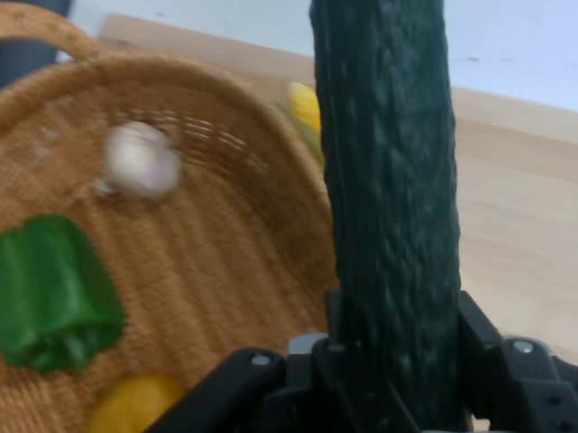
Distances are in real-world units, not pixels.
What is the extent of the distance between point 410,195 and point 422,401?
1.74 inches

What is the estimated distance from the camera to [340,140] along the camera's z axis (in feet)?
0.47

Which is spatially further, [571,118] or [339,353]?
[571,118]

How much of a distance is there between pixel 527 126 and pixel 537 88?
0.03 m

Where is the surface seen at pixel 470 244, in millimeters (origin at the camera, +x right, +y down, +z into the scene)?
(108, 17, 405)

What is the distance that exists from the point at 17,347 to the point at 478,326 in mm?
287

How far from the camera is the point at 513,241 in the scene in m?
0.40

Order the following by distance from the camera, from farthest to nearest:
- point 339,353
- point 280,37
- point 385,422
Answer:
point 280,37 → point 339,353 → point 385,422

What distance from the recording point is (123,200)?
1.447ft

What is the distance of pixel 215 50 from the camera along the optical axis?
1.554ft

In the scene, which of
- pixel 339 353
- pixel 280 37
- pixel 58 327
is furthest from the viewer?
pixel 280 37

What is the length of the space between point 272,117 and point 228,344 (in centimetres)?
13.8

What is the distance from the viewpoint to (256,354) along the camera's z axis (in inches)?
5.47

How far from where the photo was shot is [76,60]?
411 millimetres

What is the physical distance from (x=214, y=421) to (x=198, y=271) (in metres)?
0.31

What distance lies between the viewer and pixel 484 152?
419 millimetres

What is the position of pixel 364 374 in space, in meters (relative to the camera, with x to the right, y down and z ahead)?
(0.014, 0.029, 0.124)

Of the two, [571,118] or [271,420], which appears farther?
[571,118]

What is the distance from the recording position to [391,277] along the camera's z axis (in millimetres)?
143

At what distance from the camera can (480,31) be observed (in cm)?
45.3

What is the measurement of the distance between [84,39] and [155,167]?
88 mm

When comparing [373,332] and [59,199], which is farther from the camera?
[59,199]

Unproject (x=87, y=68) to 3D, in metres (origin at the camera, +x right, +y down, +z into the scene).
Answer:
(-0.122, -0.090, 0.409)
